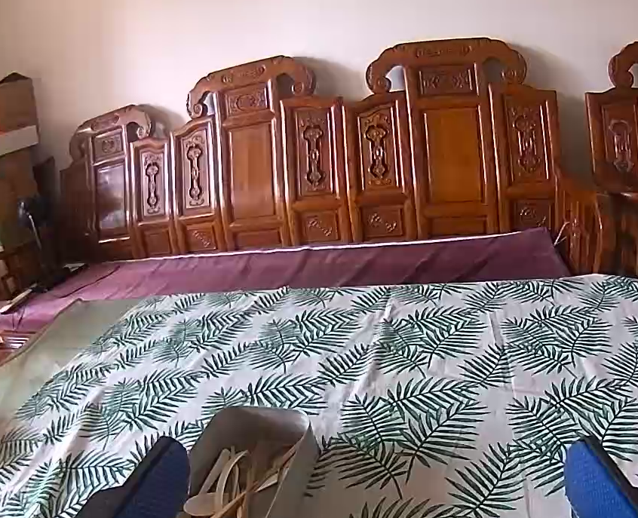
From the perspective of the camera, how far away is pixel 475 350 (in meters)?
0.639

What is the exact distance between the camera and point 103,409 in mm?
656

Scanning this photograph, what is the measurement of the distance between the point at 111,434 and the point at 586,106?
5.020 ft

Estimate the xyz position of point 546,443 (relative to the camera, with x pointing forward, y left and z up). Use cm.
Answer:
(43.7, -24.8, -20.0)

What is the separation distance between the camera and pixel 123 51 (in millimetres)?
1754

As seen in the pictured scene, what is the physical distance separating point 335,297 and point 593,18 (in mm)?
1269

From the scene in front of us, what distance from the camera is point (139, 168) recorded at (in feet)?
6.017

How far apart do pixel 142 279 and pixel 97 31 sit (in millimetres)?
1184

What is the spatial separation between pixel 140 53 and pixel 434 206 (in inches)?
53.60

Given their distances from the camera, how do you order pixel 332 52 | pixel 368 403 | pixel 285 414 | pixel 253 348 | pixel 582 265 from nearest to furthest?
pixel 285 414 → pixel 368 403 → pixel 253 348 → pixel 582 265 → pixel 332 52

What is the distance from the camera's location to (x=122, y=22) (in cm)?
171.3

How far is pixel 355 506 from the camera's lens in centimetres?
41.5

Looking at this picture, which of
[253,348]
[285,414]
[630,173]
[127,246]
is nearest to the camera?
[285,414]

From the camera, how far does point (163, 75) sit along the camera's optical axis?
5.695ft

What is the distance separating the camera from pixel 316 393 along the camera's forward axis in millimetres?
613

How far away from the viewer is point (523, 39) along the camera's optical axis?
1.302 meters

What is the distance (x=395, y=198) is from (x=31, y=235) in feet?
5.143

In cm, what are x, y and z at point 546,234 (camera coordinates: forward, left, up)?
(129.9, -68.7, 8.7)

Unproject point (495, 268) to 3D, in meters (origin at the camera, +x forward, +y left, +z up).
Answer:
(1.150, -0.456, -0.018)

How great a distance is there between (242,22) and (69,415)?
4.799ft

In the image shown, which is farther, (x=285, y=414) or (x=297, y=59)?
(x=297, y=59)

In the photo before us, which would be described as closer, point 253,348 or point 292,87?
point 253,348

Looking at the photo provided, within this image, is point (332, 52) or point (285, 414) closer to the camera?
point (285, 414)
